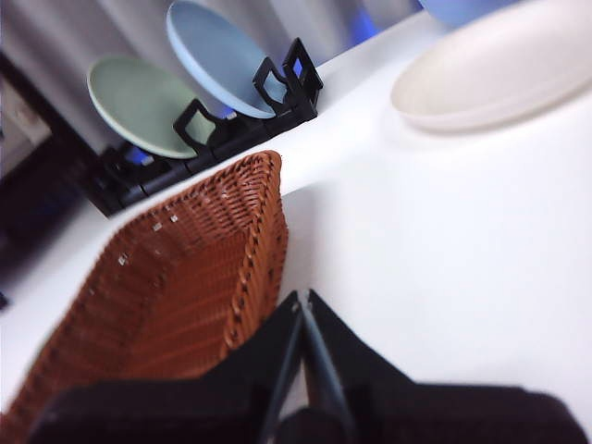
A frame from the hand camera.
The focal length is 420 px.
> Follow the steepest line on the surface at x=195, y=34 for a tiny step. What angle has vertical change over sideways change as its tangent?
83 deg
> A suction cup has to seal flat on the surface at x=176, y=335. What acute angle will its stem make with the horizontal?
88 deg
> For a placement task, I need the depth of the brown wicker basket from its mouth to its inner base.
2 in
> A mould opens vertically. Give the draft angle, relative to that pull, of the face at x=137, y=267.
13 deg
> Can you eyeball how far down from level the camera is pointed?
30 deg
